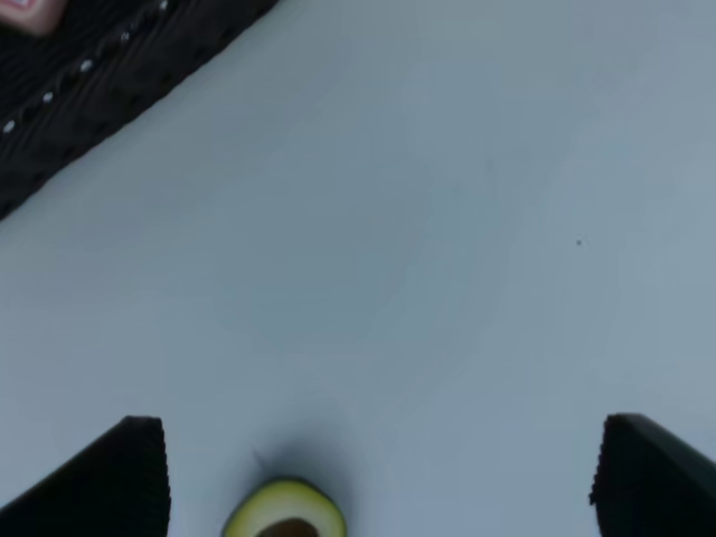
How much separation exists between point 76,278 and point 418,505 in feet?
0.723

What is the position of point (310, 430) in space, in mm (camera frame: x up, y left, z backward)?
(-89, 25, -366)

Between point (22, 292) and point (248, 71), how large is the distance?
0.171 meters

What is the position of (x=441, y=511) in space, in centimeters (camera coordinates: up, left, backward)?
(-13.1, -4.5, -36.4)

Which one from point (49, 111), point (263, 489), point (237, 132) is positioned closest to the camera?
point (49, 111)

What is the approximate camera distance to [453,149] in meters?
0.361

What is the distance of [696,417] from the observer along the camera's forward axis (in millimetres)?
359

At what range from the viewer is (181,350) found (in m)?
0.368

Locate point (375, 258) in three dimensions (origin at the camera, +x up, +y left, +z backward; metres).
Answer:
(0.003, -0.010, -0.363)

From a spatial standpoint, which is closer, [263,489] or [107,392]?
[263,489]

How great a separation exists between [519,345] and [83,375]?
23.4 cm

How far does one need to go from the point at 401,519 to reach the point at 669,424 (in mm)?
150

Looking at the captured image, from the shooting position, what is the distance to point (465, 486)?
1.192ft

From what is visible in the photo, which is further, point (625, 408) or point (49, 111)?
point (625, 408)

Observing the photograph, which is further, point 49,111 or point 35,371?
point 35,371

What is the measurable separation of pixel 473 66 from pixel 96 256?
0.740 ft

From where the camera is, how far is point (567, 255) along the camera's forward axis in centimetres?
36.0

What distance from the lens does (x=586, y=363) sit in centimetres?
36.1

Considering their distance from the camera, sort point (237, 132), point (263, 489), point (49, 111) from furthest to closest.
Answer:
point (237, 132) > point (263, 489) > point (49, 111)

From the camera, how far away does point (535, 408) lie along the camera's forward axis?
1.187 ft

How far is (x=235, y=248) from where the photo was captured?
0.366 m

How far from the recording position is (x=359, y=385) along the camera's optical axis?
1.195 ft

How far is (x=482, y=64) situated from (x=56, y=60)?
0.735 ft
